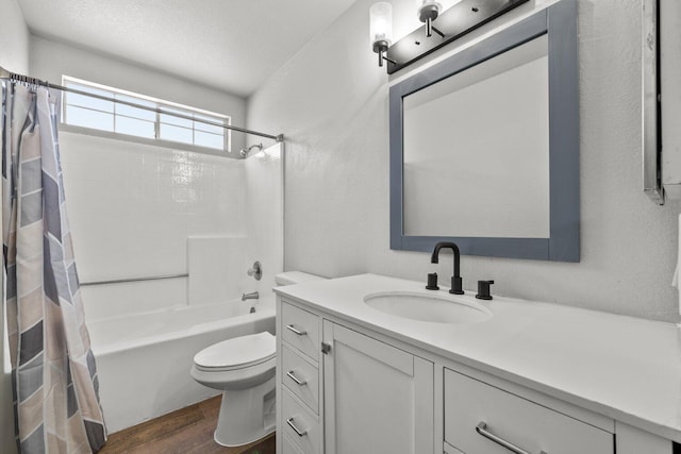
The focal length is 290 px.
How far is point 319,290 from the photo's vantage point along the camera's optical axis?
1158mm

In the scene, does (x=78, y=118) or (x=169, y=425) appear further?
(x=78, y=118)

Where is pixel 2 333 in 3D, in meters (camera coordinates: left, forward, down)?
(1.48, 1.28, 0.47)

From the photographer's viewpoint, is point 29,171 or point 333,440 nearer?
point 333,440

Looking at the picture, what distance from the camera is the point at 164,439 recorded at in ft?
4.98

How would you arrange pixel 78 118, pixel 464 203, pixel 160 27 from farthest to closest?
pixel 78 118 → pixel 160 27 → pixel 464 203

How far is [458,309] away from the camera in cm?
103

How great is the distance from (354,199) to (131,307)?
2.07m

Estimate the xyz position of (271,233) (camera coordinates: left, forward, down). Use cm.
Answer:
(58, 246, 5)

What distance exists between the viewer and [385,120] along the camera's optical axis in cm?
150

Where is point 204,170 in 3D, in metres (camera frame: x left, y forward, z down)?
(1.29, 2.79, -0.54)

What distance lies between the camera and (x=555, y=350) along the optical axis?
1.93ft

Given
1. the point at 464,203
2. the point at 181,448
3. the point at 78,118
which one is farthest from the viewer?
the point at 78,118

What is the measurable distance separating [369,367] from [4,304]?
1.64 m

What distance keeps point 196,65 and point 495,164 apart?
97.3 inches

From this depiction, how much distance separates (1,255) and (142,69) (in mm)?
1883

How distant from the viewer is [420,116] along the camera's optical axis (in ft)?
4.40

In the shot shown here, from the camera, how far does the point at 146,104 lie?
258 centimetres

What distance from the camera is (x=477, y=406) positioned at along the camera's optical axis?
1.87 ft

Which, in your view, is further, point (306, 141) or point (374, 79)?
point (306, 141)

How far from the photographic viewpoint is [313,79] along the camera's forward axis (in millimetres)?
2037

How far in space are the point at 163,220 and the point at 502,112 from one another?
8.60 feet

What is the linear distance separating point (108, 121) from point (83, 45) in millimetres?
548
